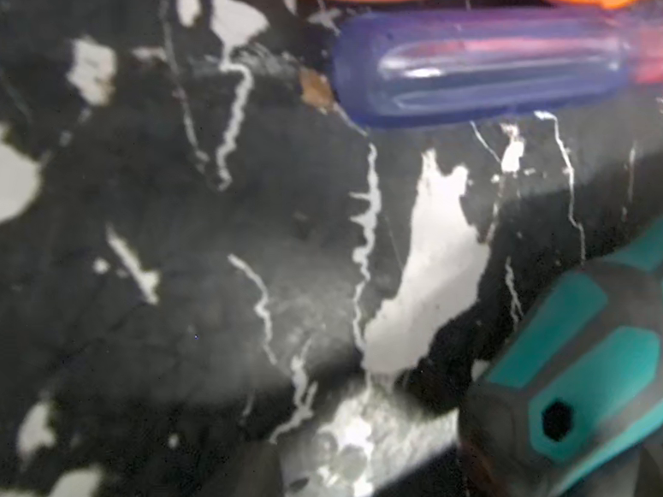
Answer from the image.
| distance from camera to the surface at column 55, row 407 | 3.7 in |
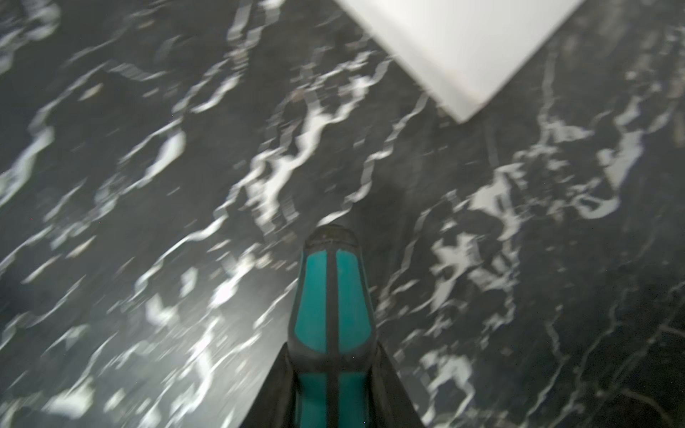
| distance from camera to the surface at column 290, row 270 | 5.0 in |
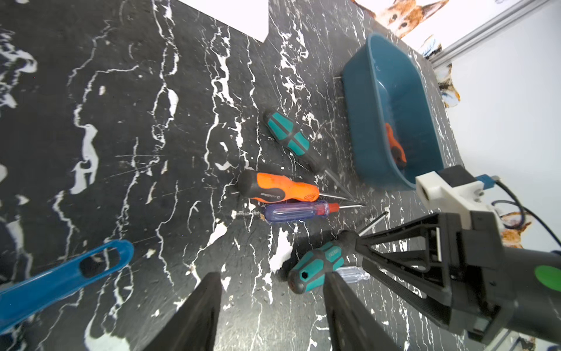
| distance from camera to the surface at column 352, row 215 | 11.3 in |
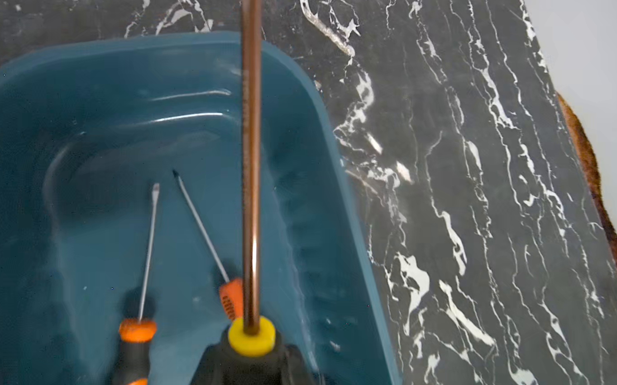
| distance from camera to the surface at column 181, row 226 | 7.0 in |
